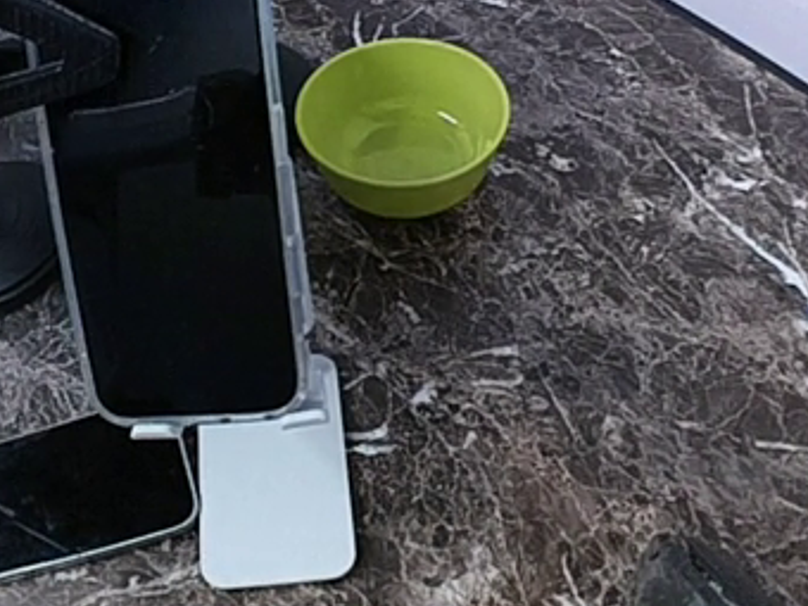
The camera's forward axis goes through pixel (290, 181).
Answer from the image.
[request] Find the phone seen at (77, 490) in the camera frame (x right, y down, z forward) and report its coordinates in mm.
[reply] (-97, 142, 350)
